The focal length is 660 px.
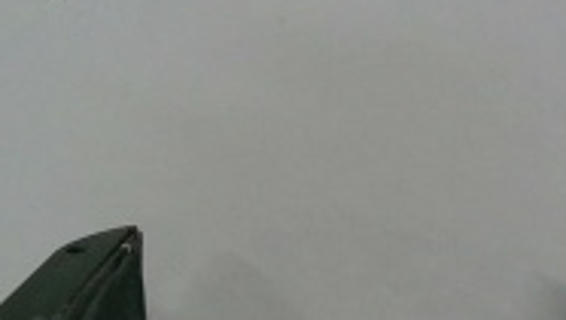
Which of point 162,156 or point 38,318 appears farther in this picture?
point 162,156

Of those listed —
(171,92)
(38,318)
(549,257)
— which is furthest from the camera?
(171,92)

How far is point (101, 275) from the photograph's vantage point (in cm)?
7.8

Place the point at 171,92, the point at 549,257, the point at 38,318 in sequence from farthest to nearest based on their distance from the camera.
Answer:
the point at 171,92
the point at 549,257
the point at 38,318

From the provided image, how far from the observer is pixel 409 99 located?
13.2 centimetres

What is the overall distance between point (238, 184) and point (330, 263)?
0.91 inches

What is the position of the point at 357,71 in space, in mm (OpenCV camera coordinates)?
(15, -18, 136)

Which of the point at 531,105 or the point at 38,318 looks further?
the point at 531,105

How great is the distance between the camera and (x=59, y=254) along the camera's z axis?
83 millimetres

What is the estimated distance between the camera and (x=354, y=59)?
0.454 ft

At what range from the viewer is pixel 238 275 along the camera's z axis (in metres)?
0.112

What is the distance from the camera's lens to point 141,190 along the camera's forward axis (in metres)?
0.123

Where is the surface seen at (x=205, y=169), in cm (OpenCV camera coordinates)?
(-1.4, 0.2, 12.5)

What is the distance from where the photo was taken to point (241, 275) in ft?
0.366

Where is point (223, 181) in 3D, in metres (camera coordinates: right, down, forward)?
(-0.011, 0.004, 0.123)

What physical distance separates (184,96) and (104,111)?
0.051ft

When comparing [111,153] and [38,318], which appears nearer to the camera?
[38,318]

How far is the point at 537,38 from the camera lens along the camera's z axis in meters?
0.140

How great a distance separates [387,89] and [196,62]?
1.56 inches

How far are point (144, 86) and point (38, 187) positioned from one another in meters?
0.029

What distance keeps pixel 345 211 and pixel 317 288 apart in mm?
16

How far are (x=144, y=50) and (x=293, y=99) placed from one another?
3.4 cm

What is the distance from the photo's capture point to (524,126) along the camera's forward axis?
0.126 metres
